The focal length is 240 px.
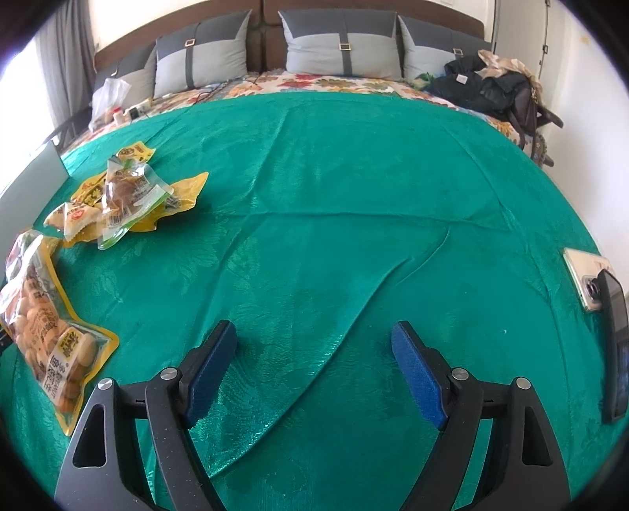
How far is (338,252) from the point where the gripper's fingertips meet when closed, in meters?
0.050

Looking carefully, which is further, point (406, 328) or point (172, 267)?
point (172, 267)

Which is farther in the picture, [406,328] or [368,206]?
[368,206]

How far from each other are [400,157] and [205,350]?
24.3 cm

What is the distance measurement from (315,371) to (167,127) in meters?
0.449

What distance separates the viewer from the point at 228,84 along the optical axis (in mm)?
808

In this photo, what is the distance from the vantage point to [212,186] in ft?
0.657

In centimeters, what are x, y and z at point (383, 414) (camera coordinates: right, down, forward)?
(3.5, 7.4, 9.4)

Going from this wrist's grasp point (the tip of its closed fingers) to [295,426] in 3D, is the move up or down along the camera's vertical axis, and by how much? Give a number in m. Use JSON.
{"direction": "down", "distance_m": 0.041}

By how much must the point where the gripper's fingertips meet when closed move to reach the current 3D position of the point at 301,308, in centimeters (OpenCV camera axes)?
(-0.6, -1.0, 0.0)

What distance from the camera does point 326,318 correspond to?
0.411 feet

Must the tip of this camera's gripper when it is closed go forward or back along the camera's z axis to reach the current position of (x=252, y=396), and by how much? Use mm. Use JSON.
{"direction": "back", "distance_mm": 29}

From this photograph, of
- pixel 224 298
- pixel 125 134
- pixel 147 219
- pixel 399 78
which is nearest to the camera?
pixel 224 298

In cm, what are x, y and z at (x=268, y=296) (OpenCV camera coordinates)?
(-2.4, 2.1, 13.4)

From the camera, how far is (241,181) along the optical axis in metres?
0.202

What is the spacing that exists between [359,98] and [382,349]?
1.391 feet

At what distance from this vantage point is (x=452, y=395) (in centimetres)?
6.1

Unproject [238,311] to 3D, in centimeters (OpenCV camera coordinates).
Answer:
(-4.0, 2.9, 12.8)

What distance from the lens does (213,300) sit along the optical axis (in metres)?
0.132

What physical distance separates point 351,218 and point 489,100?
3.594 feet

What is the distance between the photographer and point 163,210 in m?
0.159

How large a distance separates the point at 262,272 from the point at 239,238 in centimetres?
3.5

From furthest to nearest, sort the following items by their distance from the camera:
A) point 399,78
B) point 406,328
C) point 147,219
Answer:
point 399,78, point 147,219, point 406,328

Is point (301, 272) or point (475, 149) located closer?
point (301, 272)

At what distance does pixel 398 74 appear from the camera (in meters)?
0.856

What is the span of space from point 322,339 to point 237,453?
7.4 centimetres

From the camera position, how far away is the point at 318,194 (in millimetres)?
187
